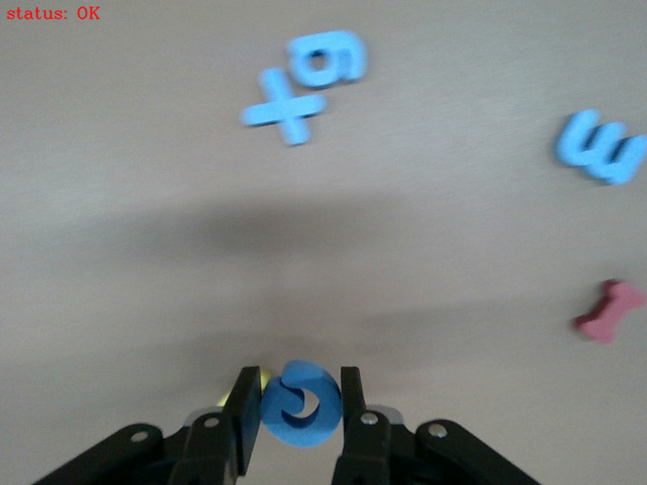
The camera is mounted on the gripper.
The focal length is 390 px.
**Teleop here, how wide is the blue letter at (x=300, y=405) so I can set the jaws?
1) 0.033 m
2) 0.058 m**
1

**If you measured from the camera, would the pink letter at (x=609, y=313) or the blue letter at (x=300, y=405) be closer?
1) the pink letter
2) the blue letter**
2

